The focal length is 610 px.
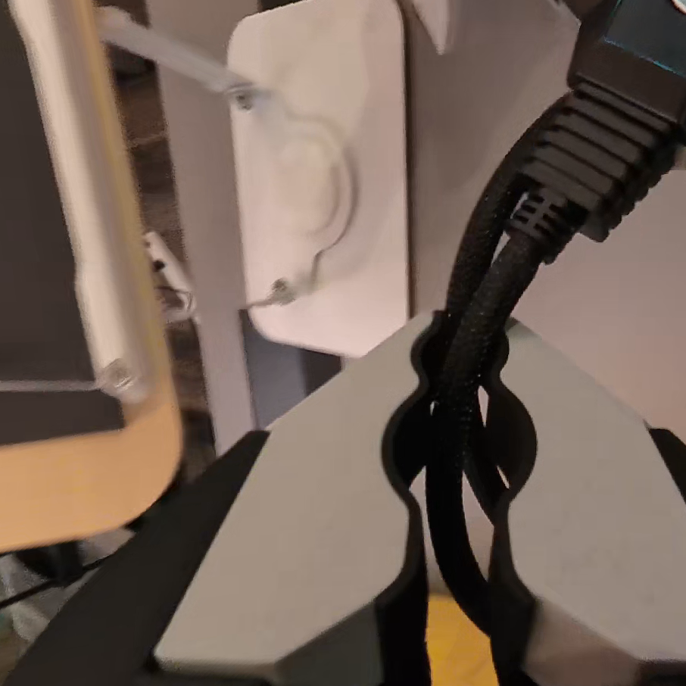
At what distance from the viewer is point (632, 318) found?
0.288 meters

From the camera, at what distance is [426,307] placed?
1.268 ft

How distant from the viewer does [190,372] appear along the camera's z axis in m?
2.002

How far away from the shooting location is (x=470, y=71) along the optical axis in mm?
334

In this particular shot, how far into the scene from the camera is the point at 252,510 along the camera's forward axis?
84mm

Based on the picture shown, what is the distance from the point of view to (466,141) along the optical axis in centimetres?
34.4

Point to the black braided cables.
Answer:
(475, 341)
